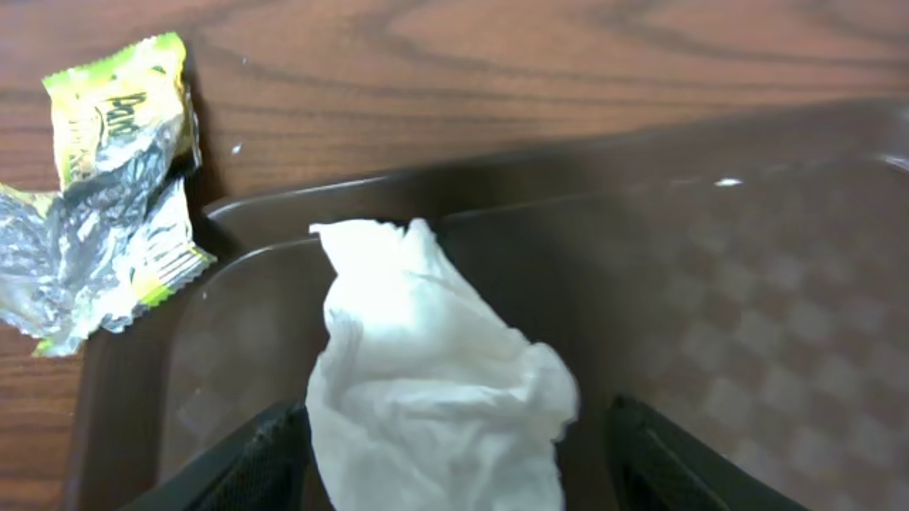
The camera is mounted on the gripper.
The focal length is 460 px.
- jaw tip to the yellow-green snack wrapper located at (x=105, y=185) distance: 13.5cm
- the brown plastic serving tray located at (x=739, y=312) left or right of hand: Right
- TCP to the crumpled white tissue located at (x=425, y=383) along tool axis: 2.0cm
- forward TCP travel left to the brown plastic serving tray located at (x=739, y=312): 5.4cm
